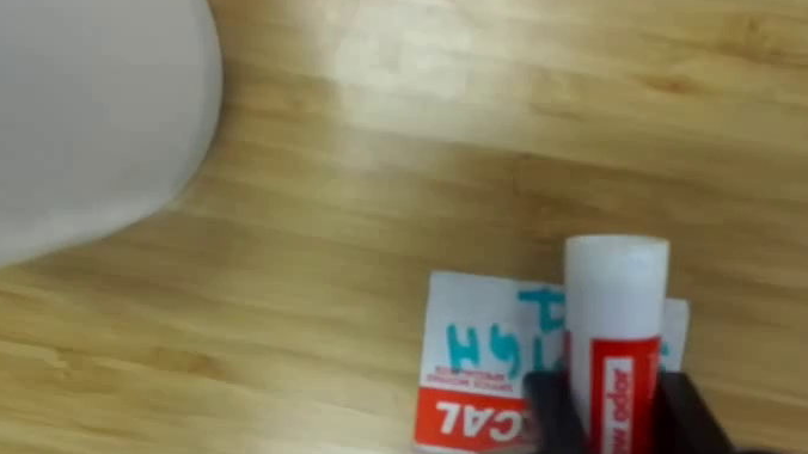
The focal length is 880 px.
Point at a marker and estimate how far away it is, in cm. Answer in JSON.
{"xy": [617, 264], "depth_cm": 15.4}
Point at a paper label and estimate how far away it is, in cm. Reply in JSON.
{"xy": [495, 318], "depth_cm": 17.9}
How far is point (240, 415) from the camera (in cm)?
18.9
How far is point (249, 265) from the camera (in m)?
0.182
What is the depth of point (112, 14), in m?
0.125
